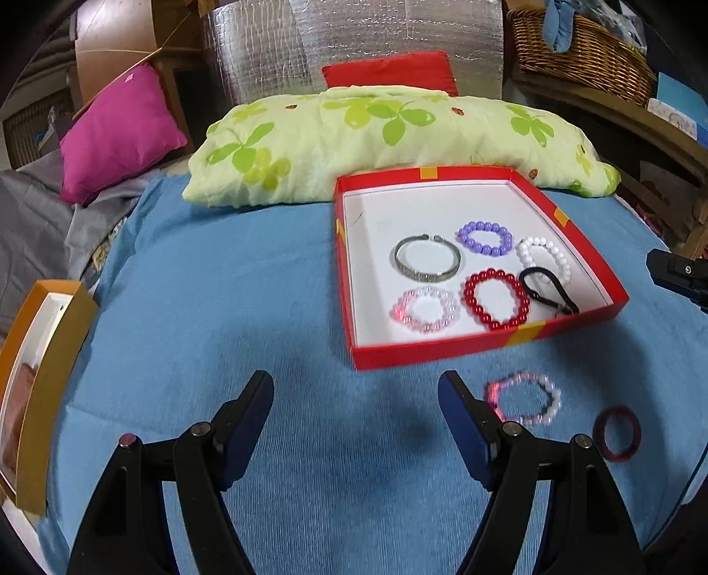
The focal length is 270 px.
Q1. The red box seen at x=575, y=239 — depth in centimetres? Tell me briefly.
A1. 22.6 cm.

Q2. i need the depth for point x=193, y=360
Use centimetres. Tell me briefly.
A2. Depth: 20.7 cm.

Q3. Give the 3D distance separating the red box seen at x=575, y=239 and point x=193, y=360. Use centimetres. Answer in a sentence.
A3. They're about 41.3 cm apart.

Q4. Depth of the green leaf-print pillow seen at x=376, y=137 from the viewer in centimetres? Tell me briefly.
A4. Around 30.5 cm.

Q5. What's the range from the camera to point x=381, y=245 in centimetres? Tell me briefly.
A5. Maybe 27.1 cm.

